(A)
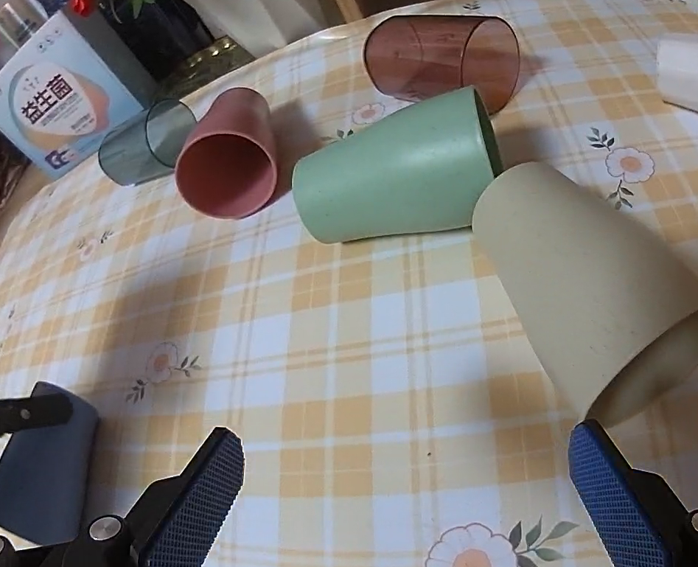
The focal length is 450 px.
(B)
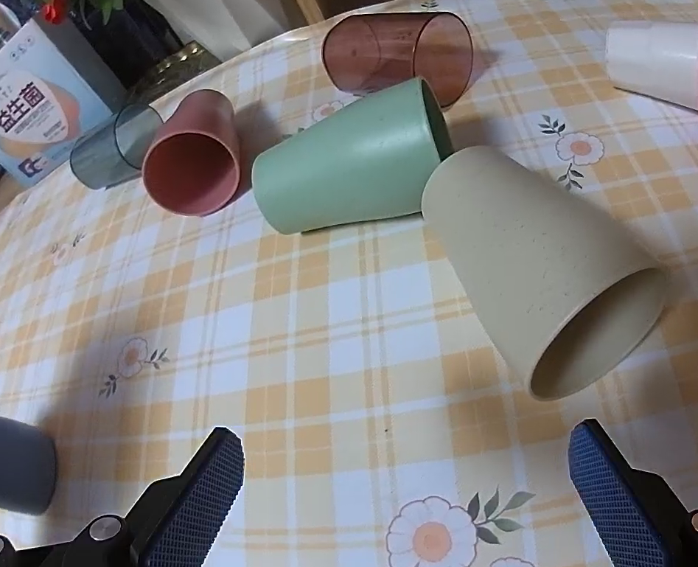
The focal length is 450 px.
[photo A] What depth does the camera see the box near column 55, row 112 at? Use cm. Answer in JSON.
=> {"value_cm": 56.1}
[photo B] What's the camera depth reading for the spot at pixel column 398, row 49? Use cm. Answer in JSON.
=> {"value_cm": 26.2}
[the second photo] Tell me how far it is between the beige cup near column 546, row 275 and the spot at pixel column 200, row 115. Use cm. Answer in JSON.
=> {"value_cm": 25.6}
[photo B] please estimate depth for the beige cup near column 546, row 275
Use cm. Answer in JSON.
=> {"value_cm": 13.3}
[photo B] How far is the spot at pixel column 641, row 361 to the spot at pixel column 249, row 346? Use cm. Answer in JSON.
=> {"value_cm": 19.4}
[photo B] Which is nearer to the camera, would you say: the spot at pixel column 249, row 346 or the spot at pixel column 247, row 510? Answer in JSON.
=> {"value": "spot at pixel column 247, row 510"}
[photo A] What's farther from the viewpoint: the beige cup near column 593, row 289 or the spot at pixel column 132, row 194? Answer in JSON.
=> {"value": "spot at pixel column 132, row 194"}
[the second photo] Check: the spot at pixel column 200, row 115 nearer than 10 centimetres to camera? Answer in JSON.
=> {"value": false}
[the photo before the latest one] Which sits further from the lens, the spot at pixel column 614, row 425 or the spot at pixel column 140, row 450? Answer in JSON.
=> {"value": "spot at pixel column 140, row 450"}
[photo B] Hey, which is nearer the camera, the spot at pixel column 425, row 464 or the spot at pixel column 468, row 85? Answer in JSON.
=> {"value": "spot at pixel column 425, row 464"}
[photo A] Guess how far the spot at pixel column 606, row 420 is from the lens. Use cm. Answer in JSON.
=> {"value_cm": 15.3}
